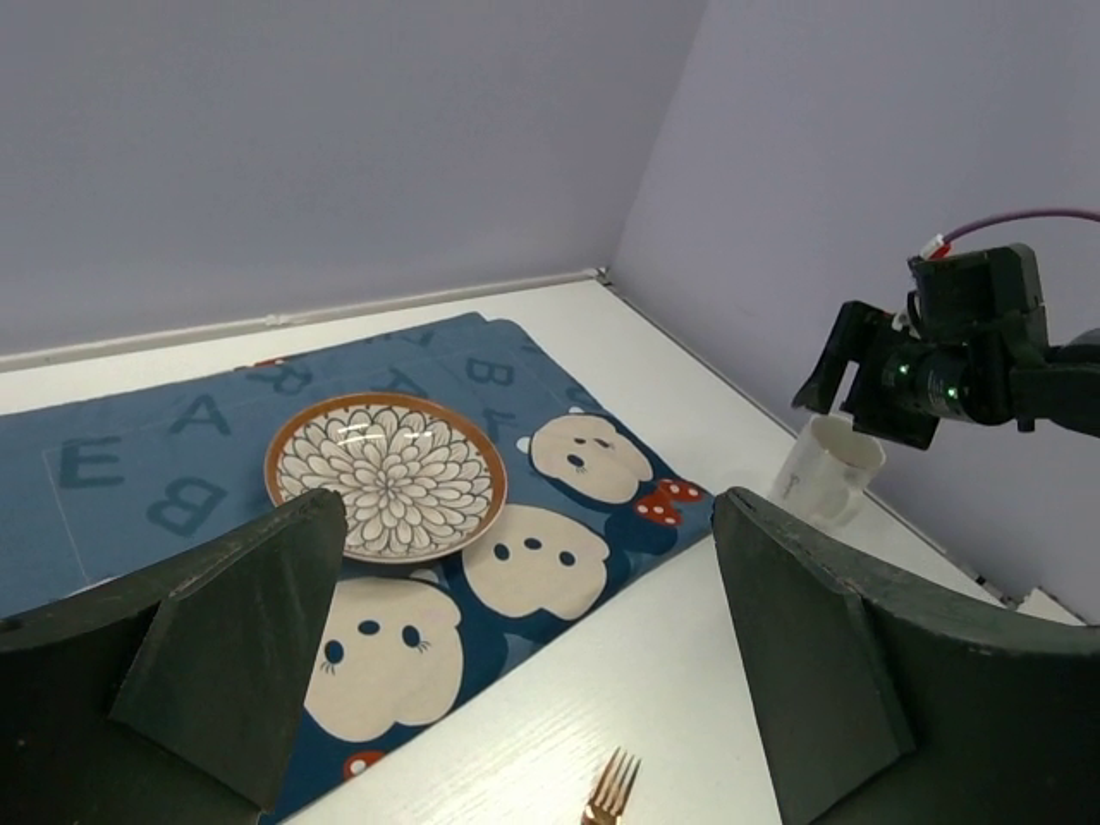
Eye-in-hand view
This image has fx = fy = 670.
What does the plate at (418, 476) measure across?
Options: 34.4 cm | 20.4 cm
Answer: 20.4 cm
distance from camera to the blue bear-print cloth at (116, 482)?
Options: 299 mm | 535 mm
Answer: 535 mm
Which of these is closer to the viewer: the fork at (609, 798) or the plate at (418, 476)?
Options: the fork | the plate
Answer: the fork
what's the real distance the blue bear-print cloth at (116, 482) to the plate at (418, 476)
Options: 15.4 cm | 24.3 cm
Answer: 24.3 cm
